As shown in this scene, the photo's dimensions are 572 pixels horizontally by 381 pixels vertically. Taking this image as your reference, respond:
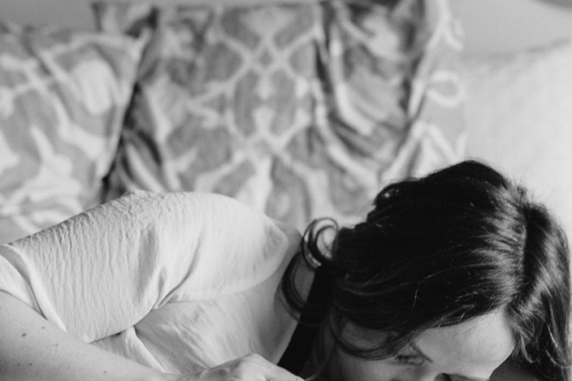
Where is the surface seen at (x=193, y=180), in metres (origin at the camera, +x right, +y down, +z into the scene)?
(-0.15, -0.02, 1.68)

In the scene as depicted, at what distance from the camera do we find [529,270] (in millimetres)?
1127

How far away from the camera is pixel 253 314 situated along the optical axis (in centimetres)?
119

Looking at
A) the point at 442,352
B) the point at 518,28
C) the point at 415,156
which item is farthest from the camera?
the point at 518,28

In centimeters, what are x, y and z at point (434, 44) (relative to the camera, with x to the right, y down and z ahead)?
(27, -26, 178)

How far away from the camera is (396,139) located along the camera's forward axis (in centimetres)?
170

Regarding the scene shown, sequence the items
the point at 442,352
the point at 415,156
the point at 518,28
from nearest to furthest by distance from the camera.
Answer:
the point at 442,352, the point at 415,156, the point at 518,28

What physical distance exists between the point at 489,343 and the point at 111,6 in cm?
114

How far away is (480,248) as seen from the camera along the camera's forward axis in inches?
42.9

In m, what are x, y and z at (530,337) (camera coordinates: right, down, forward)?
(0.29, 0.17, 1.15)

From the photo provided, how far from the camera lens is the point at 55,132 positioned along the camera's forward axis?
1712 millimetres

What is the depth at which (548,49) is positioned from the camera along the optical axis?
6.43 feet

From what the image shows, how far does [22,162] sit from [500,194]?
851mm

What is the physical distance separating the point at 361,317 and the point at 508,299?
17cm

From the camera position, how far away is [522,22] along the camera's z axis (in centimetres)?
225

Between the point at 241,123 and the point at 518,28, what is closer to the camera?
the point at 241,123

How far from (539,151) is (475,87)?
185 mm

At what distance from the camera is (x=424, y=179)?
1.18 m

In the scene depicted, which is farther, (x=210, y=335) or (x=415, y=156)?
(x=415, y=156)

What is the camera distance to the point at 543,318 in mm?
1147

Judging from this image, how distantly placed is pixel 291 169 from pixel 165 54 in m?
0.34

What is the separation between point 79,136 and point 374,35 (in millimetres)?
546

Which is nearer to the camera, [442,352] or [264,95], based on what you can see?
[442,352]
